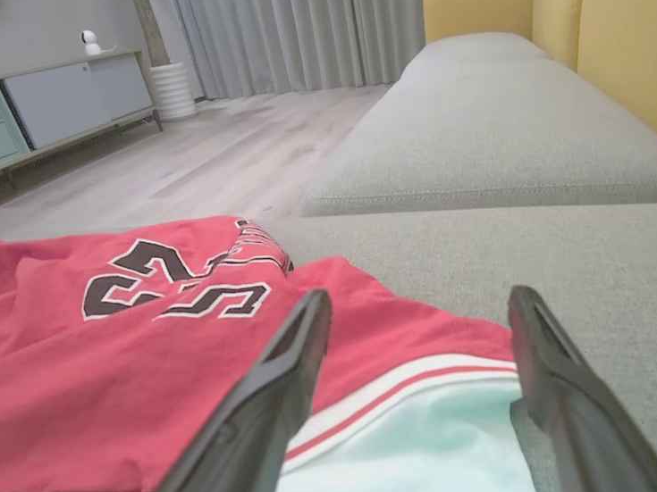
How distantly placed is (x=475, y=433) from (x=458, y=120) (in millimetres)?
634

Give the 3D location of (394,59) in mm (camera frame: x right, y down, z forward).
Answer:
(514, -1444, 3441)

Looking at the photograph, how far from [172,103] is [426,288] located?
3340 millimetres

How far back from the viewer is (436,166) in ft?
1.94

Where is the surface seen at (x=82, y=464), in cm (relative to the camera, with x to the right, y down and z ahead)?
(-10.7, 9.6, 20.9)

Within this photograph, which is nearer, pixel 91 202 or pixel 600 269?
pixel 600 269

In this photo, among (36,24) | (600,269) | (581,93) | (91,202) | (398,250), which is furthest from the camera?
(36,24)

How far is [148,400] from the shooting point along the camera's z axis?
0.22 meters

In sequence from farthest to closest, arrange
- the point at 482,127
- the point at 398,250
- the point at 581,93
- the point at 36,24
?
the point at 36,24, the point at 581,93, the point at 482,127, the point at 398,250

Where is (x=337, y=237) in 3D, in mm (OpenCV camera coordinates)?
(9, -7, 390)

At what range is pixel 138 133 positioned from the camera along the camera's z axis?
3139 mm

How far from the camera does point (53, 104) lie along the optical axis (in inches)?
92.84

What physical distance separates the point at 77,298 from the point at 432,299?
0.23m

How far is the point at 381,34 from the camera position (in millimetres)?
3393

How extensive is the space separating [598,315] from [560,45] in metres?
1.57

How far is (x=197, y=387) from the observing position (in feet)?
0.73

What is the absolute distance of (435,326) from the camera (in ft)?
0.69

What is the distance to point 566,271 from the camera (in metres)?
0.27

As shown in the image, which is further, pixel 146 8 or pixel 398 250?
pixel 146 8

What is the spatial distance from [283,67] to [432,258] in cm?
373.5

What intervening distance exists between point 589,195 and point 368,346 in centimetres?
42.9

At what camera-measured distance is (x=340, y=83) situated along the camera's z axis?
12.002 ft
